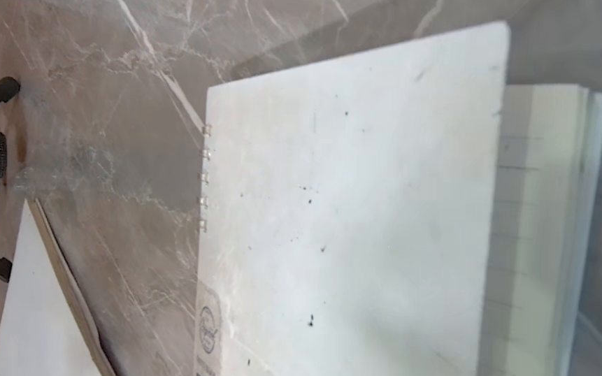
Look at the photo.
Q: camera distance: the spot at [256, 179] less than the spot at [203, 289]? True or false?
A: True
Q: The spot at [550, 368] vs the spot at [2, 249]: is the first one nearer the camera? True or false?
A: True
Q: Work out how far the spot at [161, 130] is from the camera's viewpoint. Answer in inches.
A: Roughly 11 inches
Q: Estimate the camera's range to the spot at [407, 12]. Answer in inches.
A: Roughly 6 inches
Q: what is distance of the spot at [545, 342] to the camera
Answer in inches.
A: Roughly 4 inches
